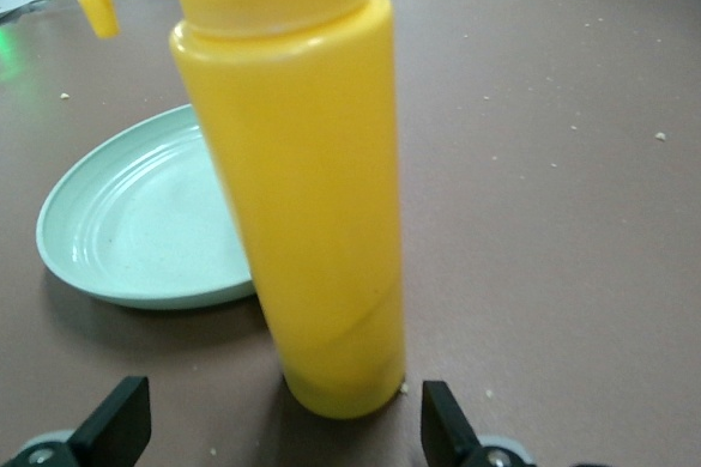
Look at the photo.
Operator: Which way is the green plate at x=134, y=228 from the gripper, left or right?
Robot: left
Operator: Project the fingertip-to-green plate at x=134, y=228 vector onto the approach axis: how long is it, in millimeters? Roughly is fine.
Robot: 109
Operator: Distance from the end of the fingers to the mustard bottle at x=282, y=42, please. (in millimeters) Roughly is fine.
Robot: 125
